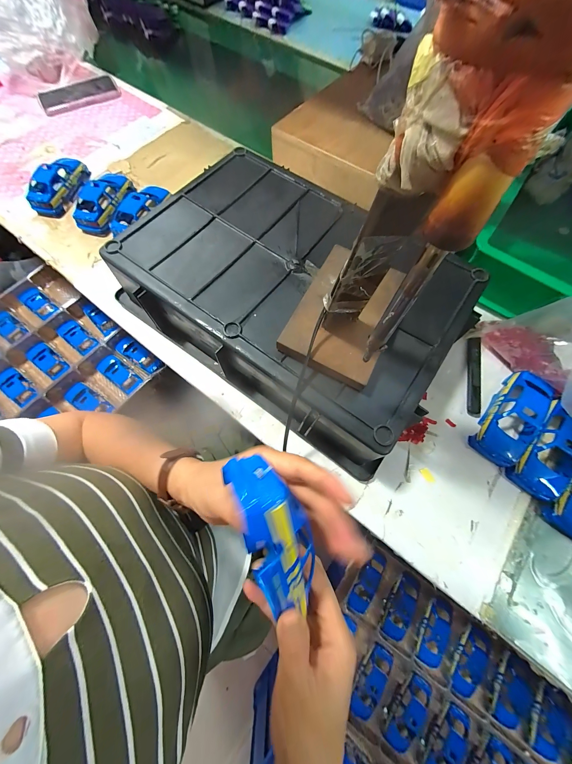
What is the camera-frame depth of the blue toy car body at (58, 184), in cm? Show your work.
Edges: (76, 159), (37, 214)
True size parallel to the image plane: about 12.3 cm
Size in pixels = sqrt((76 - 37)^2 + (214 - 159)^2) = 67 px
Focal length: about 250 px
Depth = focal length * true size / size in pixels = 250 * 12.3 / 67 = 45.9 cm
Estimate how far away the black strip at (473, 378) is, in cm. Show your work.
Edges: (473, 338), (473, 417)
True size parallel to the image plane: about 11.3 cm
Size in pixels = 417 - 338 = 79 px
Depth = focal length * true size / size in pixels = 250 * 11.3 / 79 = 35.8 cm
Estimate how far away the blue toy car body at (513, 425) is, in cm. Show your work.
Edges: (538, 377), (488, 460)
True size parallel to the image plane: about 12.5 cm
Size in pixels = sqrt((538 - 488)^2 + (460 - 377)^2) = 97 px
Depth = focal length * true size / size in pixels = 250 * 12.5 / 97 = 32.2 cm
